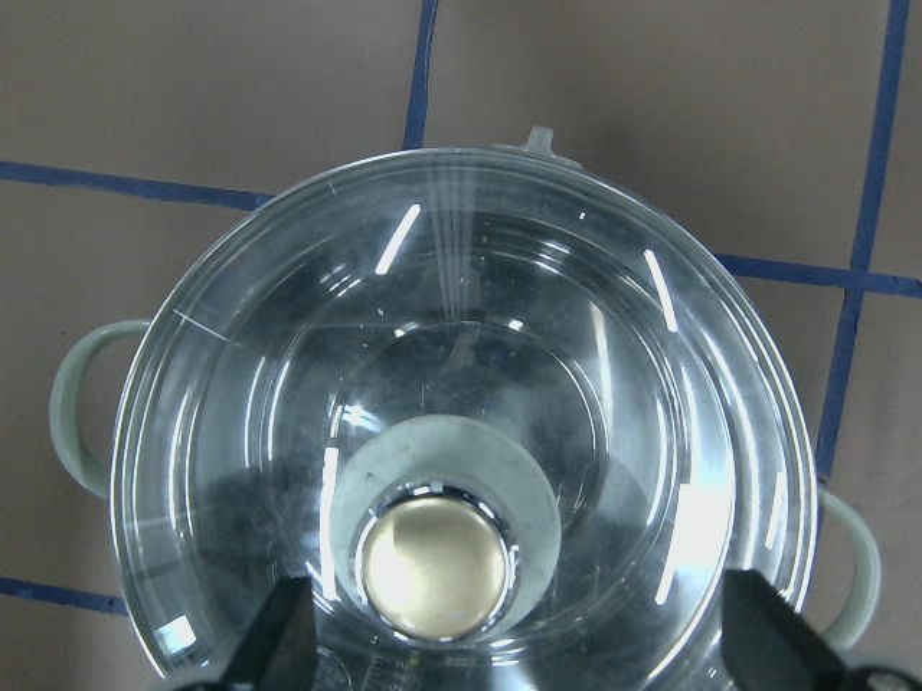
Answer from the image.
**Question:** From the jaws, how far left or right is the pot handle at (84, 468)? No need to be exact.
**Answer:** 16 centimeters to the left

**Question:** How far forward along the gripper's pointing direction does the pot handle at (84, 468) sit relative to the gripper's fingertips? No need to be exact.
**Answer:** about 10 centimeters

